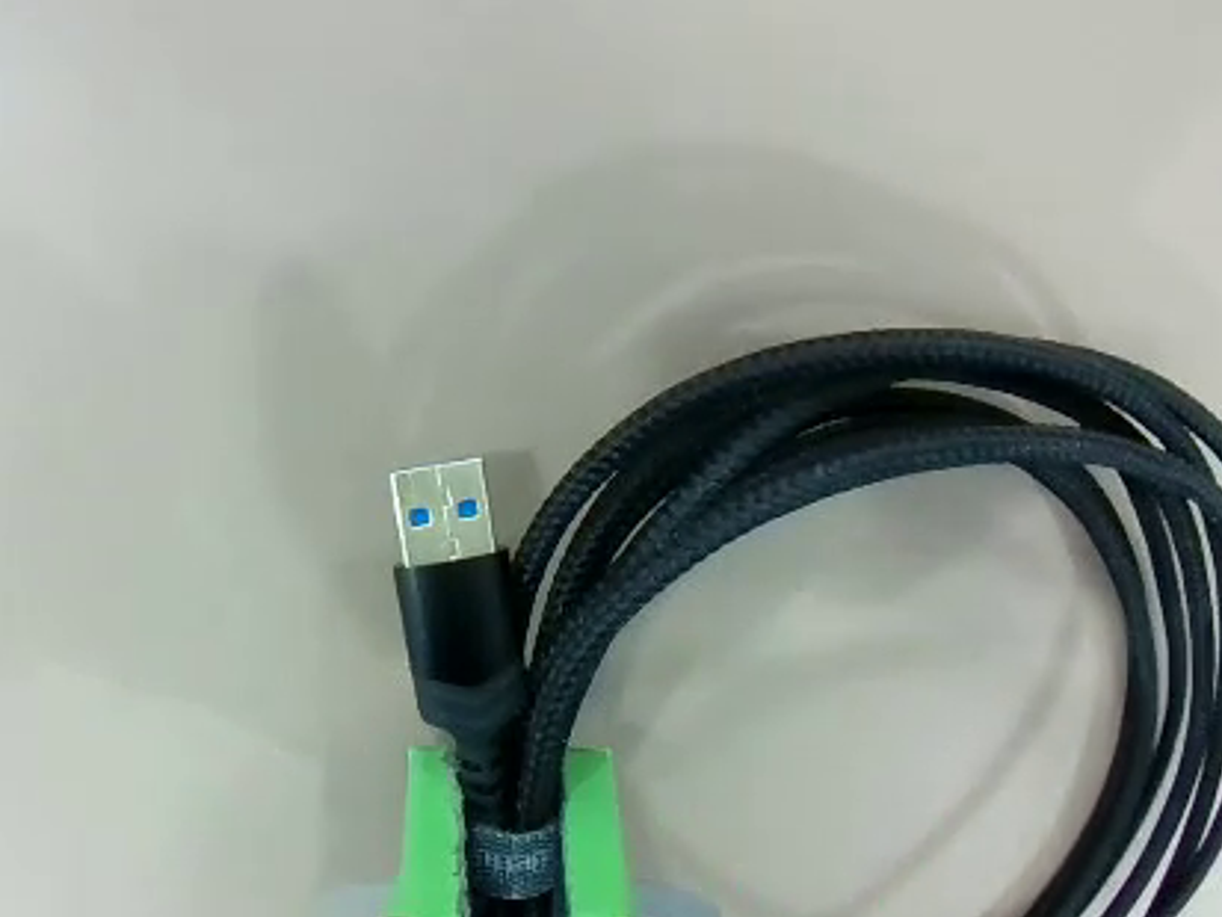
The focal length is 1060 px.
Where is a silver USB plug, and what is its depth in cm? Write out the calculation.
Pixel: (451, 522)
Opposite edges: (435, 467), (449, 560)
Size in the image = √((449 − 435)² + (560 − 467)²) = 94 px
True size ≈ 1.1 cm
Depth = focal length × true size ÷ size in the image = 1060 × 1.1 ÷ 94 = 12.4 cm
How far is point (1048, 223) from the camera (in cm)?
13.8
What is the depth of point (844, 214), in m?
0.137
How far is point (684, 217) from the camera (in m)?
0.137
